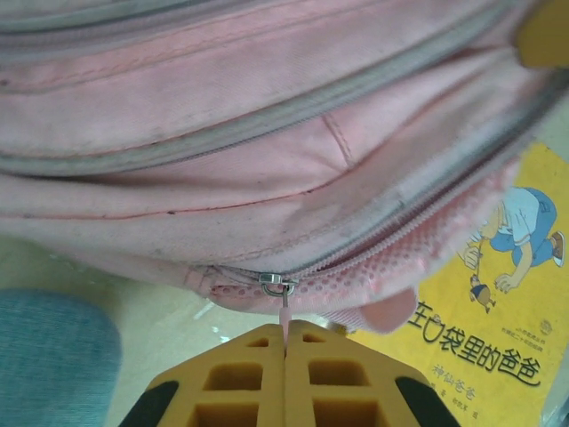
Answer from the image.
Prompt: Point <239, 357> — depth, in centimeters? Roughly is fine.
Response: About 7cm.

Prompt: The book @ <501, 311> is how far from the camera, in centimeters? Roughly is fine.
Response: Estimated at 21cm.

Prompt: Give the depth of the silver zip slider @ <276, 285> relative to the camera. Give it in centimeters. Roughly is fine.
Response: Estimated at 11cm.

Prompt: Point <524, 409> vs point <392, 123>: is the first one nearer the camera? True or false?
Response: False

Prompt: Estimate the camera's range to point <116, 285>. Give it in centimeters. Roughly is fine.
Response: Maybe 15cm.

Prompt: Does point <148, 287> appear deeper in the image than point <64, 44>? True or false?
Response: True

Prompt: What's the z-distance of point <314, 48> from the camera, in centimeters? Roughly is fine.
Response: 11cm, roughly.

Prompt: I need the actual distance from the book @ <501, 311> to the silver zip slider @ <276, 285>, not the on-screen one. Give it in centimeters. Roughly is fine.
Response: Looks like 18cm.

